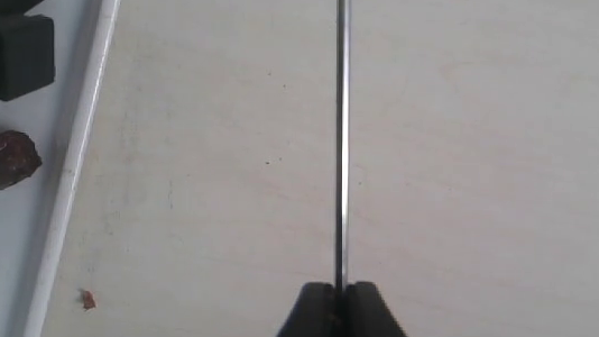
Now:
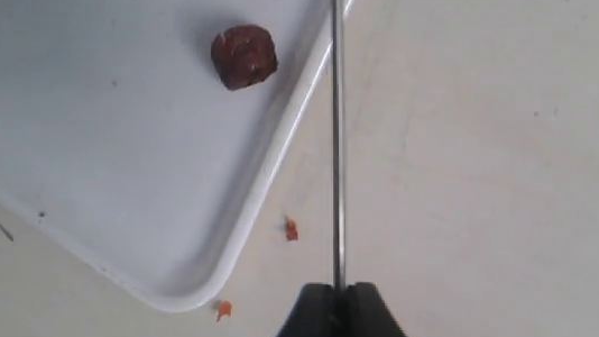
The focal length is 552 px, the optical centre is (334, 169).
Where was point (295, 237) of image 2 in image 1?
[93, 305]
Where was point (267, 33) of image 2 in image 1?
[23, 134]
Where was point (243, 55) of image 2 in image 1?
[3, 160]
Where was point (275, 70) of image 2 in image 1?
[40, 164]
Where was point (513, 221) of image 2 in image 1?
[268, 249]
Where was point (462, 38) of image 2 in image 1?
[198, 112]
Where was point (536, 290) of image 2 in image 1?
hidden
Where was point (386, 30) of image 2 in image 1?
[134, 114]
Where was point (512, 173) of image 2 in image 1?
[259, 212]
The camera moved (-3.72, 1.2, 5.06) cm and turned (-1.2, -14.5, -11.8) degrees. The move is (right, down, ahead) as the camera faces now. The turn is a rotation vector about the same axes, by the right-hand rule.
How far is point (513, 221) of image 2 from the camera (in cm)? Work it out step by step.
Same point in image 1: (268, 249)
Lens distortion: small
Corrected for the turn = (268, 249) rotated by (1.2, 14.5, 11.8) degrees = (394, 236)
Disparity in x = 394 - 513 = -119 px
Pixels from centre = 394 - 334 = 60 px
Depth = (focal length * move right - pixels from centre * move ahead) / disparity = (552 * (-3.72) - 60 * 5.06) / (-119) = (-2053.44 - 303.6) / (-119) = -2357.04 / (-119) = 19.8 cm
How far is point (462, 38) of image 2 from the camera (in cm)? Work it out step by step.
Same point in image 1: (198, 112)
Lens distortion: small
Corrected for the turn = (198, 112) rotated by (1.2, 14.5, 11.8) degrees = (354, 90)
Disparity in x = 354 - 462 = -108 px
Pixels from centre = 354 - 334 = 20 px
Depth = (focal length * move right - pixels from centre * move ahead) / disparity = (552 * (-3.72) - 20 * 5.06) / (-108) = (-2053.44 - 101.2) / (-108) = -2154.64 / (-108) = 20.0 cm
